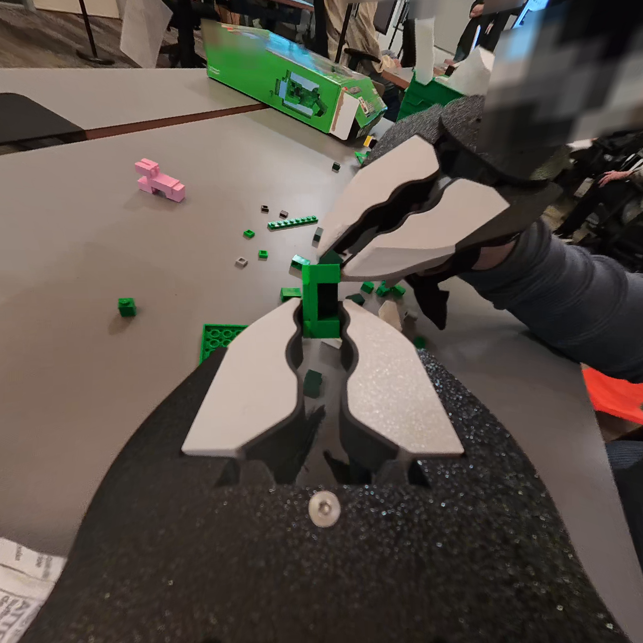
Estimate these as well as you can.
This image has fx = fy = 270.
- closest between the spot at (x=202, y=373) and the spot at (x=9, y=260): spot at (x=202, y=373)
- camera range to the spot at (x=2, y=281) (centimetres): 17
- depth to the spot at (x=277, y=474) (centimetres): 15
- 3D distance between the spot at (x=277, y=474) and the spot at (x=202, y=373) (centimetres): 10
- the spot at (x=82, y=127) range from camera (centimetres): 30
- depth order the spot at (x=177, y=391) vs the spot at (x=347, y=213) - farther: spot at (x=347, y=213)
